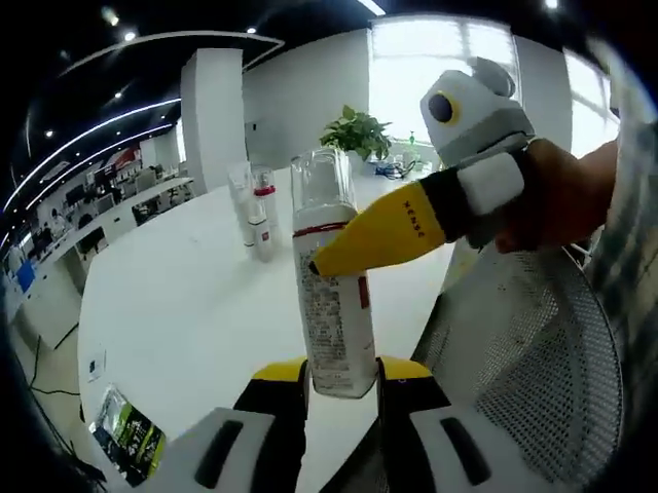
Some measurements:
Question: Can you estimate how far the potted plant at [355, 131] is from the white table at [185, 298], in cm?
Answer: 102.4 centimetres

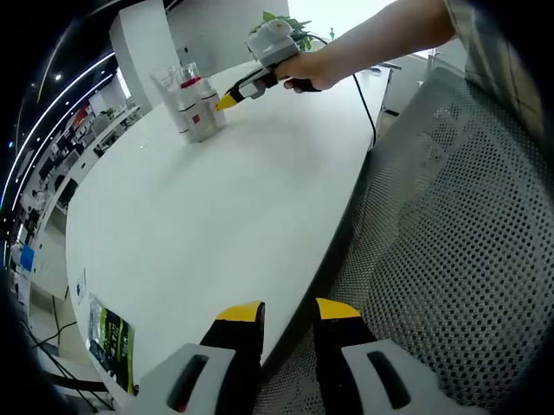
Question: Can you estimate how far pixel [235, 147] is from pixel [364, 181], in cm?
Answer: 21.0 centimetres

